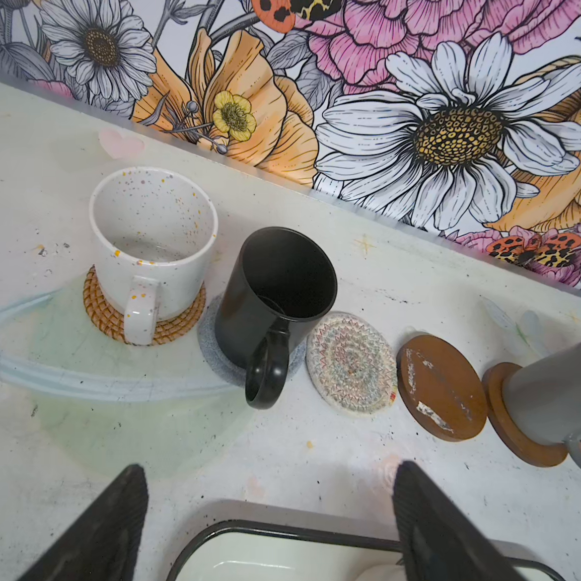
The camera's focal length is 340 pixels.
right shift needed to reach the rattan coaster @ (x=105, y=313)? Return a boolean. false
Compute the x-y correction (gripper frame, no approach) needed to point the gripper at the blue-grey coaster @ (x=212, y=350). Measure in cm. 5.2 to the left, 9.6 down
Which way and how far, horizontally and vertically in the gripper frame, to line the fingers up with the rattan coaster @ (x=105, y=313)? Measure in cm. 14.1 to the left, 6.0 down
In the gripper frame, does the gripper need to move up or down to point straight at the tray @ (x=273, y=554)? down
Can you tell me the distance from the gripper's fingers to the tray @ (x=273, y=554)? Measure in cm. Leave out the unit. 19.1
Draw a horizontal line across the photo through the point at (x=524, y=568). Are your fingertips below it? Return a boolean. false
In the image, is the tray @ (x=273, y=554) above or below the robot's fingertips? below
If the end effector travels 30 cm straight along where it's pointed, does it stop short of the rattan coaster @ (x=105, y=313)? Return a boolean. false
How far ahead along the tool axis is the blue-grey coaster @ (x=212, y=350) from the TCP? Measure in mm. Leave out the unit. 193
